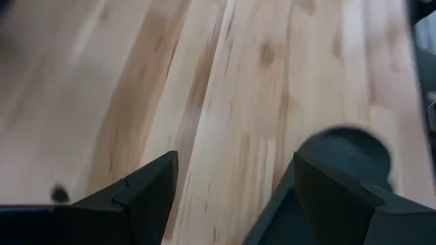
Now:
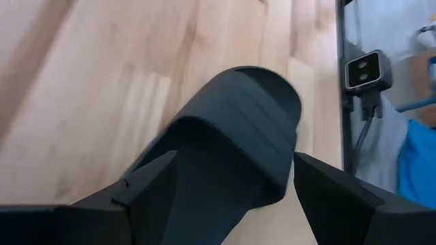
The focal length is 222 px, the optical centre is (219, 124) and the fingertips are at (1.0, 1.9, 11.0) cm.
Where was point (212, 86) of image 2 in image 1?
[307, 150]
